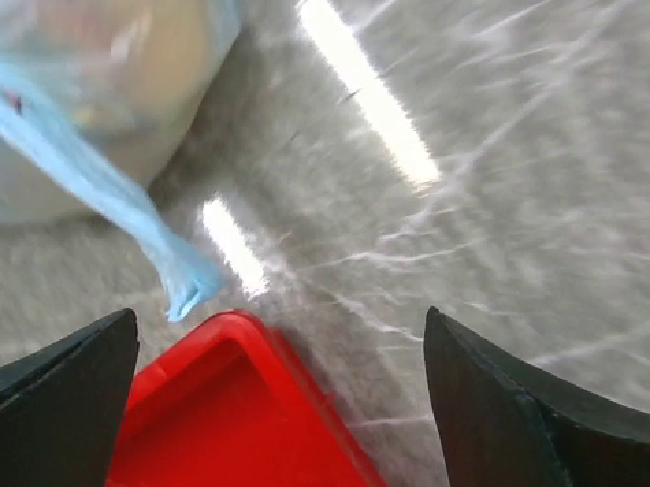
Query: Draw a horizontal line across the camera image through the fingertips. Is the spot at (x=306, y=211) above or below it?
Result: The spot at (x=306, y=211) appears above the fingertips in the camera image.
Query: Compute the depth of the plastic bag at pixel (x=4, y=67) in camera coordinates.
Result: It's about 25.8 centimetres away.
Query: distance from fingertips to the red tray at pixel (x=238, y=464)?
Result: 25.1 centimetres, roughly.
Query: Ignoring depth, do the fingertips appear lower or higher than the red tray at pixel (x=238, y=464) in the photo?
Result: The fingertips are higher in the photo.
